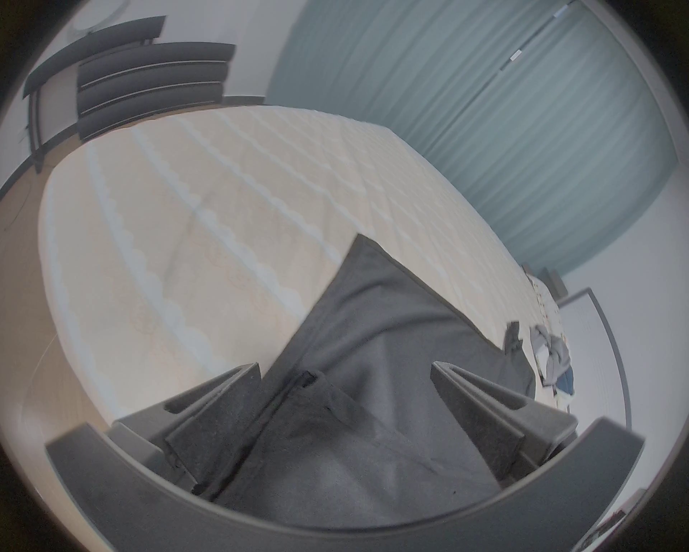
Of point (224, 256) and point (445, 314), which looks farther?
point (445, 314)

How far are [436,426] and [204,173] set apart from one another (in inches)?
15.24

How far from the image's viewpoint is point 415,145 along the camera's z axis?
118.3 centimetres

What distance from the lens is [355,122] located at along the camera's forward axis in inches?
25.69

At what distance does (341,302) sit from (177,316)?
0.445 ft

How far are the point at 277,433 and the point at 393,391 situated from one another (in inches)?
4.17

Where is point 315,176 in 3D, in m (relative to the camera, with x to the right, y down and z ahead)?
(-0.045, -0.160, 0.276)

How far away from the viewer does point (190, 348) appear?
0.325 feet

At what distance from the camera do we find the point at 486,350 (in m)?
0.26

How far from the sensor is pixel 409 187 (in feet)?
1.52

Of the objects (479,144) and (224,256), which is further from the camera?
(479,144)

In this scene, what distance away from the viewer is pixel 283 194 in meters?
0.22

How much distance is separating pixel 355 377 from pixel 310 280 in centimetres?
9.5

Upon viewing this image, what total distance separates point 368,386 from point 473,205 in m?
1.65

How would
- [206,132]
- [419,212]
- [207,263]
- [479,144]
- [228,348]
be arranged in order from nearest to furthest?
1. [228,348]
2. [207,263]
3. [206,132]
4. [419,212]
5. [479,144]

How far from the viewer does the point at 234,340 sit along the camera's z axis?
11.9 cm

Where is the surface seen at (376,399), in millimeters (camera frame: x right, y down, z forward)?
(28, 105, 141)

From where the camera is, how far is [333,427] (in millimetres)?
113

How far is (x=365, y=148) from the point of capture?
0.48 meters

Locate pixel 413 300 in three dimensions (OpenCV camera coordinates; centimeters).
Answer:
(8.7, 3.0, 22.6)

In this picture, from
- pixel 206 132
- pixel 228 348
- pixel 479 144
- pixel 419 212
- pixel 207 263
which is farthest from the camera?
pixel 479 144

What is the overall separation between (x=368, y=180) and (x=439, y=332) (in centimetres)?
31.0

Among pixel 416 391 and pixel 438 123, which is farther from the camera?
pixel 438 123
